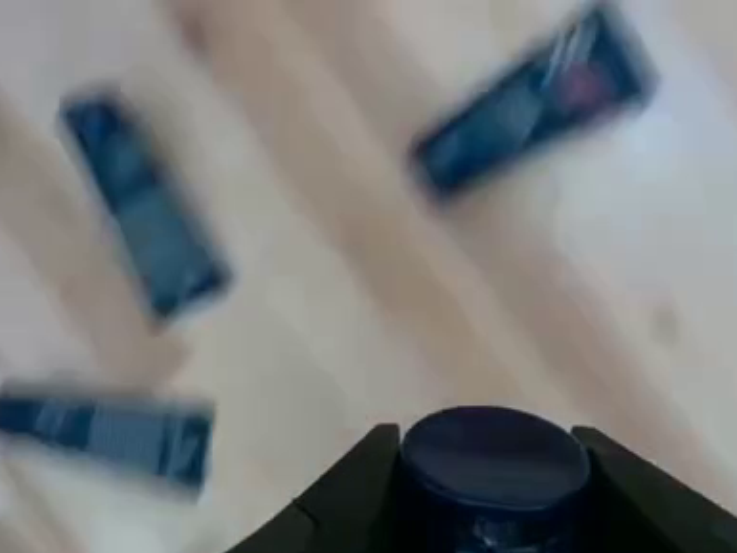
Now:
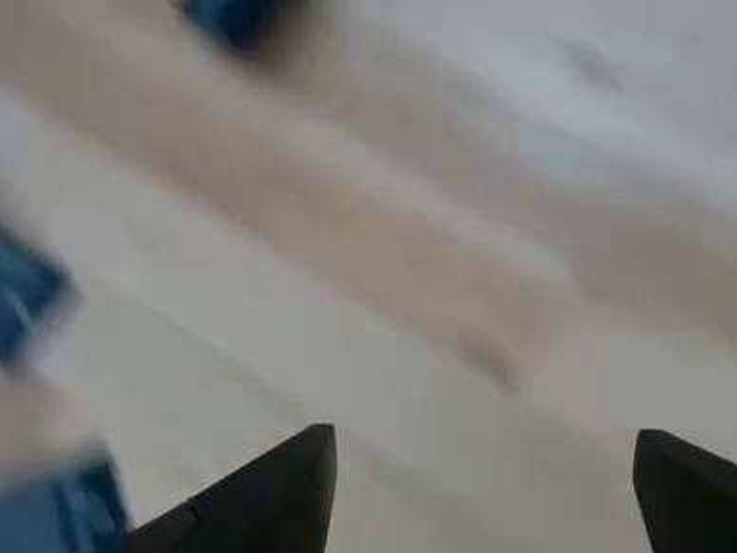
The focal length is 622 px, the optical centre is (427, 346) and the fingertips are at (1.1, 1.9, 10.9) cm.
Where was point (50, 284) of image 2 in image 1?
[217, 278]
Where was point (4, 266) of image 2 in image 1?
[191, 253]
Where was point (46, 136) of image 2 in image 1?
[256, 168]
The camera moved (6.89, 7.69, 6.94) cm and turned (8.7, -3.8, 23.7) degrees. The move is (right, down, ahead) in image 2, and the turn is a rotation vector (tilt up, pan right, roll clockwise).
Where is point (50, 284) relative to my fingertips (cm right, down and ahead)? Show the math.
In image 1: (217, 278)
Lens distortion: small
Corrected for the turn = (217, 278) rotated by (-8.7, 3.8, -23.7) degrees = (270, 451)
Disparity in x = 270 - 50 = 220 px
Pixels from centre = 270 - 427 = -157 px
Depth = (focal length · move right - pixels from centre · move ahead) / disparity = (622 · 6.89 - (-157) · 6.94) / 220 = (4285.58 - (-1089.58)) / 220 = 5375.16 / 220 = 24.4 cm
Right of the camera ≈ -14.9 cm
Down from the camera ≈ -2.5 cm
From the fingertips = (right, down, depth) - fingertips = (-14.9, -2.5, 24.4) - (1.1, 1.9, 10.9) = (-16.0, -4.4, 13.5) cm
Would closing now pinch that exact spot? no
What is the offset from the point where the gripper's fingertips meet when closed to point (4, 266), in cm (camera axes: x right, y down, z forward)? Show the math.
In image 1: (191, 253)
Lens distortion: small
Corrected for the turn = (191, 253) rotated by (-8.7, 3.8, -23.7) degrees = (238, 438)
Disparity in x = 238 - 4 = 234 px
Pixels from centre = 238 - 427 = -189 px
Depth = (focal length · move right - pixels from centre · move ahead) / disparity = (622 · 6.89 - (-189) · 6.94) / 234 = (4285.58 - (-1311.66)) / 234 = 5597.24 / 234 = 23.9 cm
Right of the camera = (x - centre x) · depth / focal length = (4 - 427) · 23.9 / 622 = -16.3 cm
Down from the camera = (y - centre y) · depth / focal length = (266 - 346) · 23.9 / 622 = -3.1 cm
From the fingertips = (right, down, depth) - fingertips = (-16.3, -3.1, 23.9) - (1.1, 1.9, 10.9) = (-17.4, -5.0, 13.0) cm
Would closing now pinch that exact spot? no
